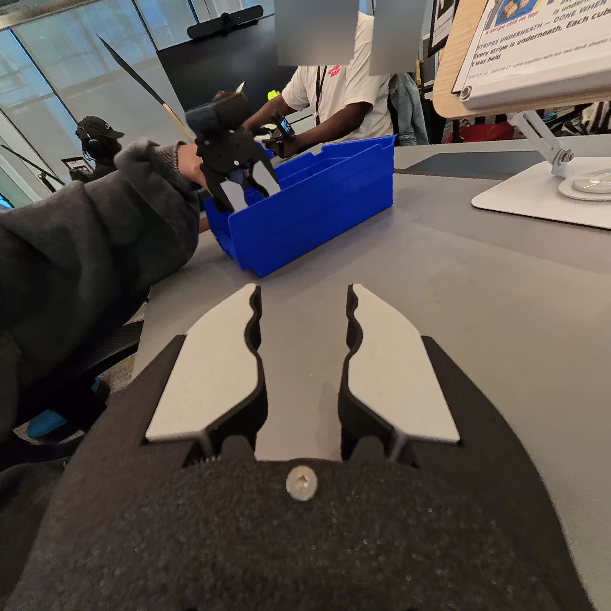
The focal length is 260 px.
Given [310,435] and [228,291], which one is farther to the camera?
[228,291]

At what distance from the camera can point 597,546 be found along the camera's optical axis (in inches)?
4.17

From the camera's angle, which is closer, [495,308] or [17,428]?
[495,308]

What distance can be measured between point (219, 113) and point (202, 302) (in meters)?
0.241

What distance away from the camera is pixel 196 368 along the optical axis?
0.256 ft

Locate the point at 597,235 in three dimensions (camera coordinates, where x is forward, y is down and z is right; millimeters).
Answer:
(240, -66, 273)

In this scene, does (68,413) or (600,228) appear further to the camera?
(68,413)

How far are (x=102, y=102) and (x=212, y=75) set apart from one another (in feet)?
6.409

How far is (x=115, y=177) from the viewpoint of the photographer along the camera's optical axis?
0.406 meters

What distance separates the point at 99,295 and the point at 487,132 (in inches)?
111.35

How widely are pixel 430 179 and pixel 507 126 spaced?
7.928ft

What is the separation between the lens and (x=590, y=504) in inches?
4.53

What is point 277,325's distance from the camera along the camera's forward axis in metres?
0.288

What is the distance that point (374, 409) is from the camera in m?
0.067

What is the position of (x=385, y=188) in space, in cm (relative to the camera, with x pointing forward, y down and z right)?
(41.7, -19.0, 13.1)

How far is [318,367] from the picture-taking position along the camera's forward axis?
224mm

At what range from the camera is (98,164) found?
135.5cm

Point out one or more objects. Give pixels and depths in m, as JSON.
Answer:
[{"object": "grey desk", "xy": [463, 297], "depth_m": 0.234}]
